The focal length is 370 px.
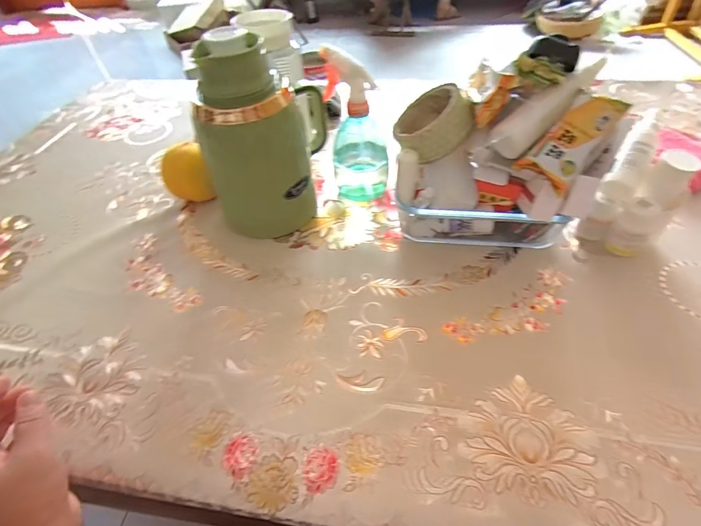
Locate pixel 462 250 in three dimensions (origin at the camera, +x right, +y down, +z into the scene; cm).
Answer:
(14.0, -1.6, 46.4)

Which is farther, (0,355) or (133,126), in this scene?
(133,126)

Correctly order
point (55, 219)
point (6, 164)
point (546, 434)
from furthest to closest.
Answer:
point (6, 164), point (55, 219), point (546, 434)

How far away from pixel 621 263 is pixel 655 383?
0.489 feet

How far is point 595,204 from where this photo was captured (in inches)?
16.95

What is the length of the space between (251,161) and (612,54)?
2.470 metres

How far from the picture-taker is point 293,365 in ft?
1.224

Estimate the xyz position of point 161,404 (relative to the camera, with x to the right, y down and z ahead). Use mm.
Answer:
(-182, 137, 358)

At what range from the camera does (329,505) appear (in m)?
0.294

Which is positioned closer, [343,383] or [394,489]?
[394,489]

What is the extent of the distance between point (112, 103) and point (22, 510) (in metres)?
0.802

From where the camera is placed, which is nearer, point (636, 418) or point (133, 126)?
point (636, 418)

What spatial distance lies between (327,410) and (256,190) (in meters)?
0.279

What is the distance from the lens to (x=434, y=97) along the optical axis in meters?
0.445

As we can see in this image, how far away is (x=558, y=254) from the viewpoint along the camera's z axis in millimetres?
450

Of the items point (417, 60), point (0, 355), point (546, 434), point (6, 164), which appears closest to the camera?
point (546, 434)

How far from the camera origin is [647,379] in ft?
1.119

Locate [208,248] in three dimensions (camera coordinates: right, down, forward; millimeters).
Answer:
(-188, -20, 492)

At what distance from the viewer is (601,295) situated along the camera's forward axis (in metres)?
0.406

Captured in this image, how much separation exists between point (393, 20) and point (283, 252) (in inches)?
96.60

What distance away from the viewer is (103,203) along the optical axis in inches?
22.21

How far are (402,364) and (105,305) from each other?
0.352 meters

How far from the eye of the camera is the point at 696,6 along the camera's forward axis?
75.43 inches
